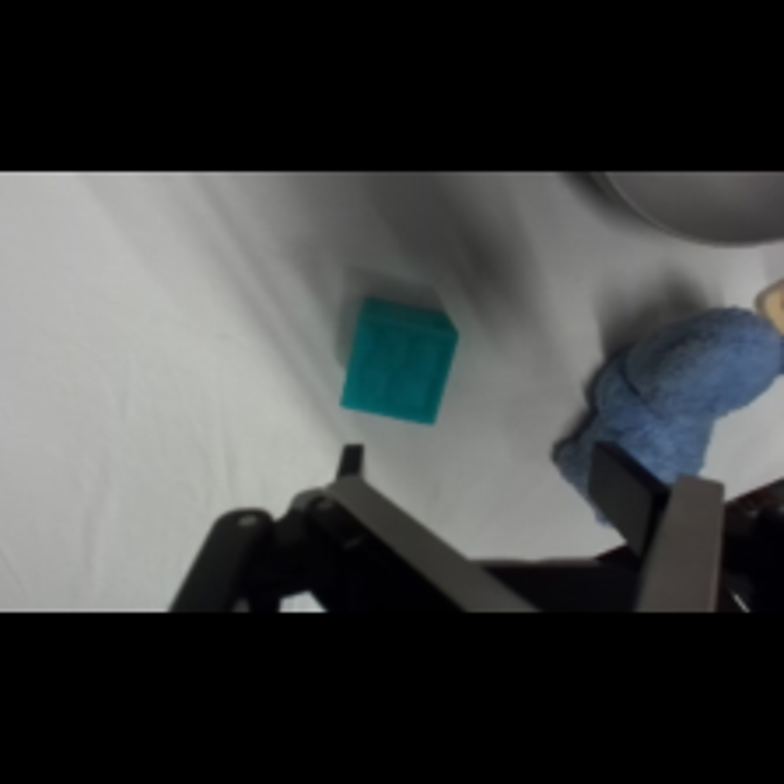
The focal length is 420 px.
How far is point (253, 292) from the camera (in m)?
0.264
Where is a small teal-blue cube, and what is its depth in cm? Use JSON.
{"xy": [400, 358], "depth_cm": 23.6}
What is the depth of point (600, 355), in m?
0.278
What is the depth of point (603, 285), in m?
0.261
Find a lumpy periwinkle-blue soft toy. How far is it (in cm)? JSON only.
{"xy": [684, 393], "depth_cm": 22.9}
